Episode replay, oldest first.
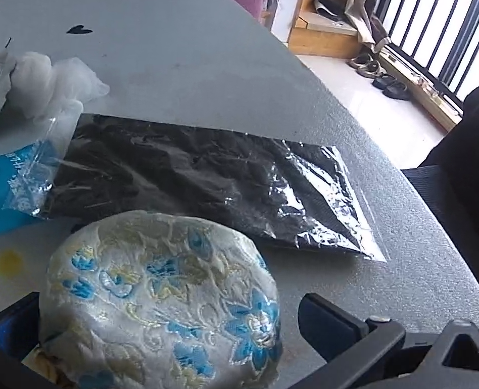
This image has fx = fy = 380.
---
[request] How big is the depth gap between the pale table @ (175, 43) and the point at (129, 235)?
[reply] 205 mm, approximately.
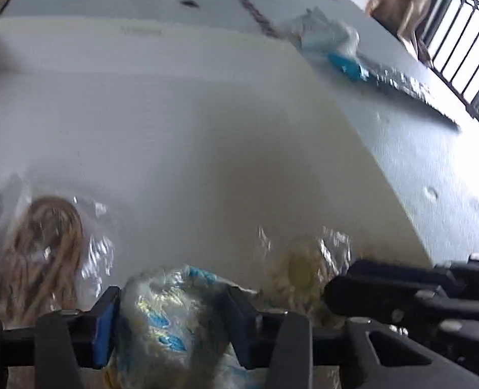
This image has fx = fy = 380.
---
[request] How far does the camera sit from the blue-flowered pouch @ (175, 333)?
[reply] Estimated at 114 mm.
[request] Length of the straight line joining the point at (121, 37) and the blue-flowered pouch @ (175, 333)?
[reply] About 252 mm.
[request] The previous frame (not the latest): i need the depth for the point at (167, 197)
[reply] 184 mm or so.
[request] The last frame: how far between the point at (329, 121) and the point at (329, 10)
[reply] 500 mm
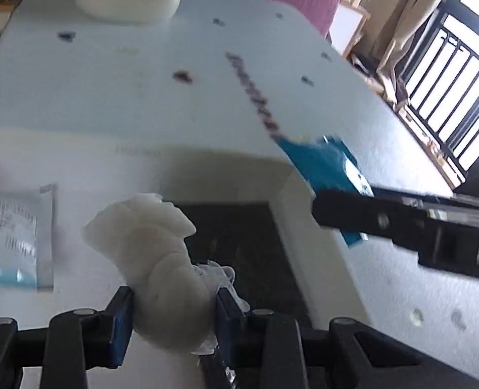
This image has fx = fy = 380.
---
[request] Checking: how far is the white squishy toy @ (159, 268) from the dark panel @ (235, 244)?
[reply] approx 156 mm
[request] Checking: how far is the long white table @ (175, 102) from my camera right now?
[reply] The camera is 414 mm from the long white table @ (175, 102).
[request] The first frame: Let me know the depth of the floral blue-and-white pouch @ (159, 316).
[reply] 113 mm.
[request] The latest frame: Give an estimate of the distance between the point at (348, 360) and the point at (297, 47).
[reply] Roughly 754 mm.
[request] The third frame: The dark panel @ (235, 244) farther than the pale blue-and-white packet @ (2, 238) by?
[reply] That's about 100 mm.
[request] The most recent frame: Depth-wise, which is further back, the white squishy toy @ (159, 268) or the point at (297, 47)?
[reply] Looks like the point at (297, 47).
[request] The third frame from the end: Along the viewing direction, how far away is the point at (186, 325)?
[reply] Around 115 mm.
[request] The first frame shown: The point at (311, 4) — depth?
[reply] Roughly 2283 mm from the viewpoint.
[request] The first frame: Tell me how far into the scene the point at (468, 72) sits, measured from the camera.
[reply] Its depth is about 1914 mm.
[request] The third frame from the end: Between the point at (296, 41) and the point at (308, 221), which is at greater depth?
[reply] I'd go with the point at (296, 41).
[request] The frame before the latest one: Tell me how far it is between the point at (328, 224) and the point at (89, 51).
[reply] About 231 mm.
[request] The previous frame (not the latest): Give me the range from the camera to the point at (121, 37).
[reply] Roughly 280 mm from the viewpoint.
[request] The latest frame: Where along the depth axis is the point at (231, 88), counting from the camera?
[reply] Roughly 488 mm.
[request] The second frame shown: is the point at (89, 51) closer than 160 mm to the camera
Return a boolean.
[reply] False
